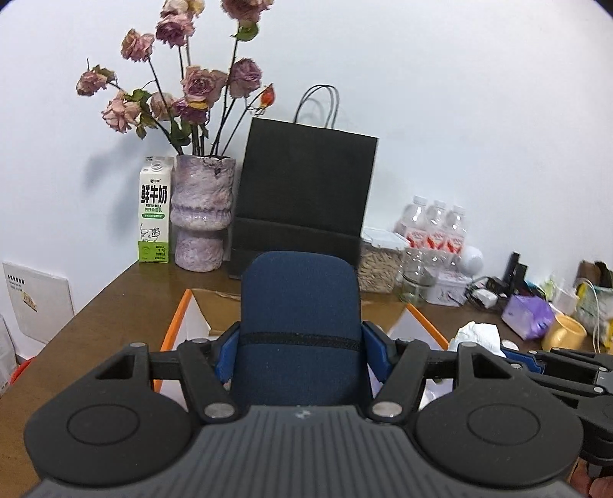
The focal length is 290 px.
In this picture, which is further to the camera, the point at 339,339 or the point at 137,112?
the point at 137,112

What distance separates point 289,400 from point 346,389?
26 mm

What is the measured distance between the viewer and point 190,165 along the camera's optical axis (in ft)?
1.640

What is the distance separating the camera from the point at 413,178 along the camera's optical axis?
25.96 inches

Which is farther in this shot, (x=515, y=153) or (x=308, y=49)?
(x=515, y=153)

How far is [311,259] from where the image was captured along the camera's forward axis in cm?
16.4

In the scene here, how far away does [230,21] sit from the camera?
50.1 cm

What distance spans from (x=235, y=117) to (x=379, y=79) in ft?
1.158

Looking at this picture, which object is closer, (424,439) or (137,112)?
(424,439)

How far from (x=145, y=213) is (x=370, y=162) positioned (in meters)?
0.479

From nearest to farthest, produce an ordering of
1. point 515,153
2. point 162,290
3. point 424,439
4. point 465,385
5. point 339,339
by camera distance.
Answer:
point 424,439, point 465,385, point 339,339, point 162,290, point 515,153

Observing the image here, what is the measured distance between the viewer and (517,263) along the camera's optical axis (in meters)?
0.714

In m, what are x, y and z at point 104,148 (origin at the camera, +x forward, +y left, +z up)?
(0.582, 0.528, 0.284)

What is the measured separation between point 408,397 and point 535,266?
3.473ft

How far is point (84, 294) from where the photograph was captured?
2.320 ft

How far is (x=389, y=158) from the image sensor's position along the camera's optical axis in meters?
0.641

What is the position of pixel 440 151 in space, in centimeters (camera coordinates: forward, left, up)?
(63.8, -34.8, 26.8)

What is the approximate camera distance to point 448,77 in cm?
56.9

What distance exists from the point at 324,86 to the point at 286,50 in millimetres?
133

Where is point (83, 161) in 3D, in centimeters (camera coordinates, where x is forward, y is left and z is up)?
(58.3, 61.0, 26.3)

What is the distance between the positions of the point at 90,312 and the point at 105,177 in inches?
16.81

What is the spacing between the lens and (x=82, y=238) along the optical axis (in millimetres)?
652

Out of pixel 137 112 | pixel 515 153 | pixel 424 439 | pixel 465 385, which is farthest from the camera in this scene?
pixel 515 153
